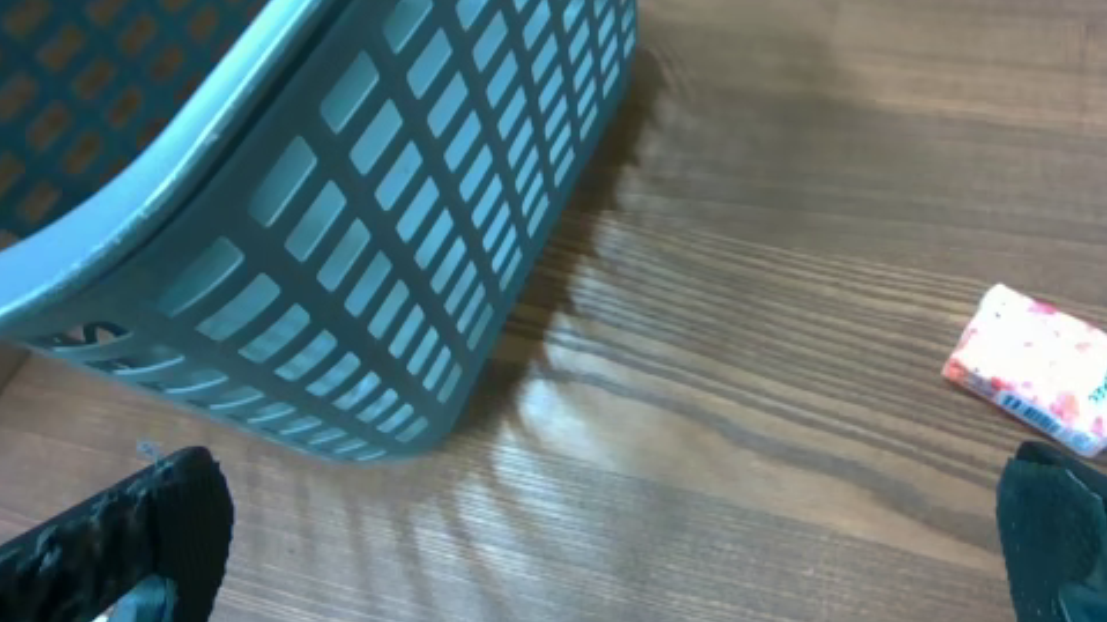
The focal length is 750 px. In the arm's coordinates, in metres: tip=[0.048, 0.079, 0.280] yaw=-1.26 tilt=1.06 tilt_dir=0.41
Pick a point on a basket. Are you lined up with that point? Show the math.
Basket: at (347, 89)
Where the gripper would land if lowered straight down: below the picture
Offset right in the picture ≈ -0.095 m
Offset up in the picture ≈ 0.138 m
Picture right, in the arm's axes = (cos(yaw), sin(yaw)) = (cos(-1.26), sin(-1.26)) = (0.306, -0.952)
Picture up, in the arm's axes = (-sin(yaw), cos(yaw)) = (0.952, 0.306)
Move = offset right × picture right + offset up × picture up = -0.095 × (0.306, -0.952) + 0.138 × (0.952, 0.306) = (0.102, 0.133) m
New position = tip + move = (0.048, 0.079) + (0.102, 0.133) = (0.150, 0.212) m
Length of the move = √(0.102² + 0.133²) = 0.168 m
Lined up (within 0.02 m)? 0.168 ≥ 0.02, so no
